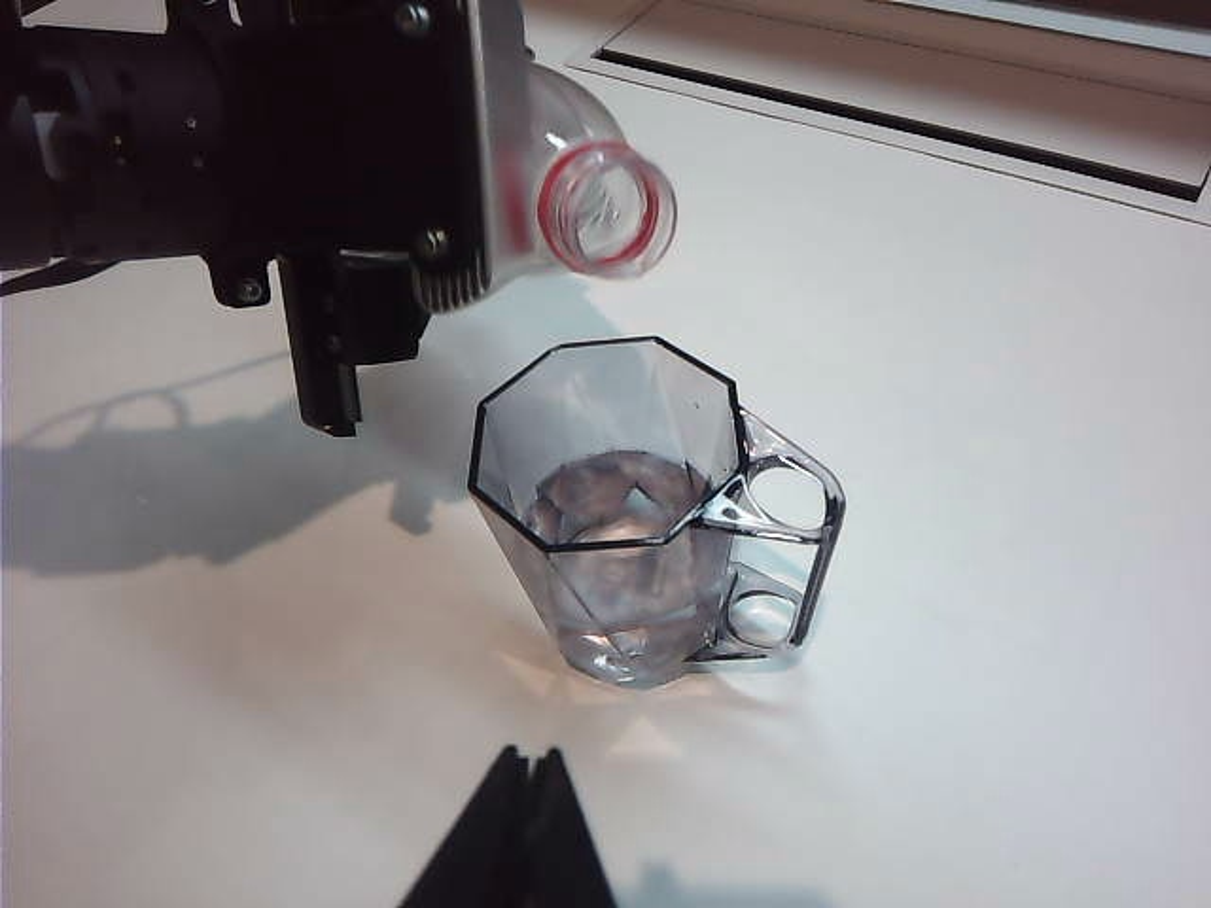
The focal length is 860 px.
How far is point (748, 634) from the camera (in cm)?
29.7
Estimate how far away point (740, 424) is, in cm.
24.1
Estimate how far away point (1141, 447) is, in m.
0.34
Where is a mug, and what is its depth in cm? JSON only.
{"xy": [619, 454], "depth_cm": 29.6}
